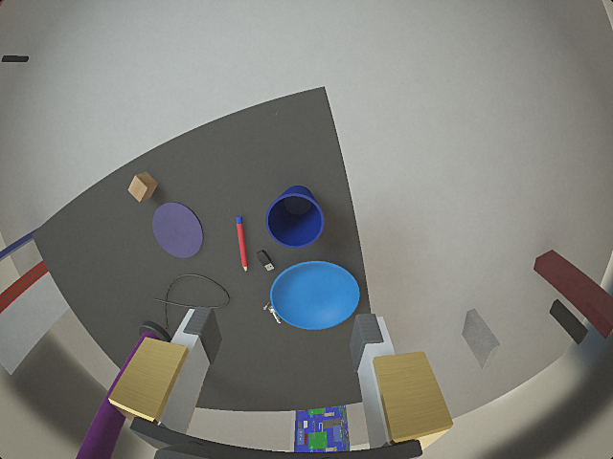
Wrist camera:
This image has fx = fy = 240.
Along the gripper's pointing direction, the pen lies ahead of the fingertips by 9.4 inches.
You point straight at the cube after moving 9.4 inches to the left and 1.3 inches up.
The remaining forward travel before the fingers are even with the surface at (x=355, y=286) is 8.6 inches.
Measured from the fingertips, the surface at (x=163, y=220) is 13.2 inches away.
Measured at the fingertips, my distance to the cup is 9.1 inches.
To grasp the pen, the jaws have to slide left.
Relative to the end effector, the plug falls on the left.
